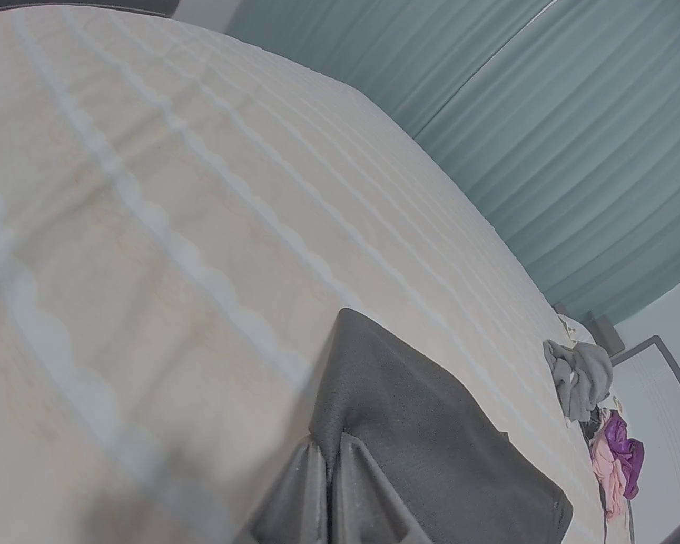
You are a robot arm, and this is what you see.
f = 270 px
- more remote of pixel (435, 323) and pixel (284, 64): pixel (284, 64)
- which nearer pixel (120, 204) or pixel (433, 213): pixel (120, 204)
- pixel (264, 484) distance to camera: 3.4 inches
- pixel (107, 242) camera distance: 4.1 inches
